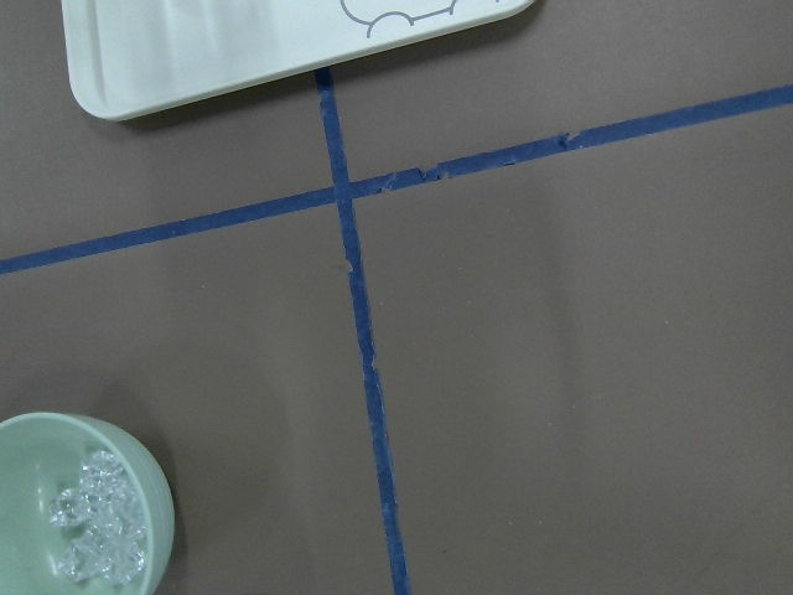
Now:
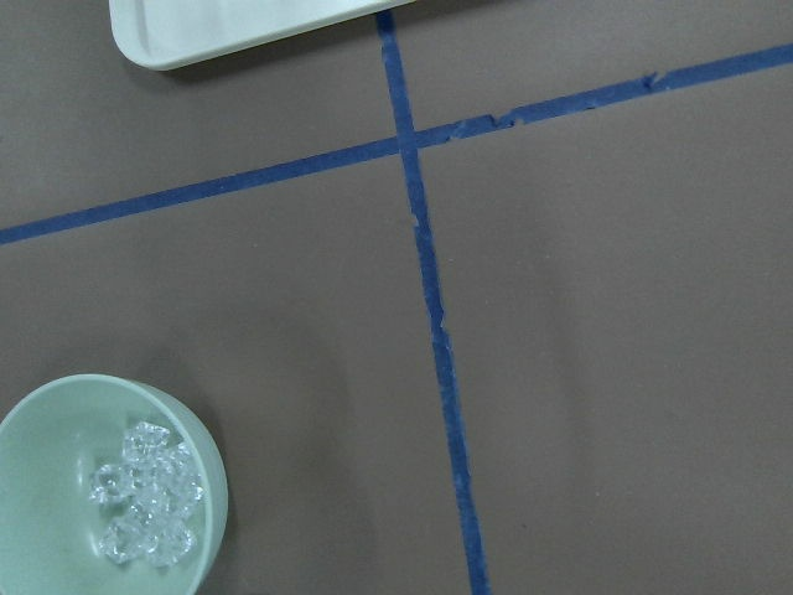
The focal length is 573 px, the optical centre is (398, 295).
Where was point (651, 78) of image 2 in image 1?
[565, 137]
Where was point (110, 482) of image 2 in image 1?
[69, 507]
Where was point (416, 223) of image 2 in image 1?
[351, 269]
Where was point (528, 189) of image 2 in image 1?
[452, 239]
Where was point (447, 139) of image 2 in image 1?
[379, 190]
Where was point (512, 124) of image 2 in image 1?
[438, 177]
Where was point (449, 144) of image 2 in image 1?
[381, 195]
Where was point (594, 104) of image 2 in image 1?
[513, 161]
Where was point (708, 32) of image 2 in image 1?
[618, 95]
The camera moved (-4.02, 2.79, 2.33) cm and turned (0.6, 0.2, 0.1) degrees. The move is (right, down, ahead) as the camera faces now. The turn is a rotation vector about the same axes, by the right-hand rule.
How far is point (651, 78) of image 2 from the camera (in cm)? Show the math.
Match in image 1: (565, 137)
Lens distortion: small
Corrected for the turn = (565, 137) rotated by (-0.6, -0.2, -0.1) degrees = (562, 143)
Parallax in x = 562 - 651 = -89 px
Pixels from centre = 562 - 398 = 164 px
Depth = (focal length * move right - pixels from centre * move ahead) / parallax = (573 * (-4.02) - 164 * 2.33) / (-89) = (-2303.46 - 382.12) / (-89) = -2685.58 / (-89) = 30.2 cm
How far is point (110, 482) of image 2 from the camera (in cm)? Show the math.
Match in image 1: (69, 507)
Lens distortion: small
Corrected for the turn = (69, 507) rotated by (-0.6, -0.2, -0.1) degrees = (65, 515)
Parallax in x = 65 - 110 = -45 px
Pixels from centre = 65 - 398 = -333 px
Depth = (focal length * move right - pixels from centre * move ahead) / parallax = (573 * (-4.02) - (-333) * 2.33) / (-45) = (-2303.46 - (-775.89)) / (-45) = -1527.57 / (-45) = 33.9 cm
